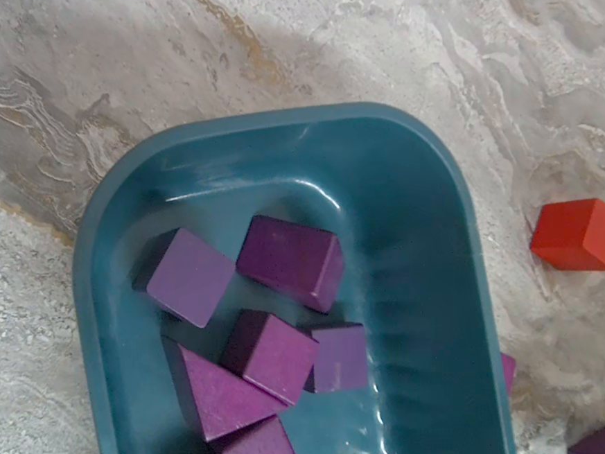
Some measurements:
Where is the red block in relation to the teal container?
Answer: The red block is outside the teal container, to its right.
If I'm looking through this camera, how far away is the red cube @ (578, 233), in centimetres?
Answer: 31.1 centimetres.
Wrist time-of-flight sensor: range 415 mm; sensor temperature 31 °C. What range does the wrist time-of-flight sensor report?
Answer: 415 mm
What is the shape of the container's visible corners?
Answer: The visible corners of the container are rounded.
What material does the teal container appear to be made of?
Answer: The teal container appears to be made of plastic.
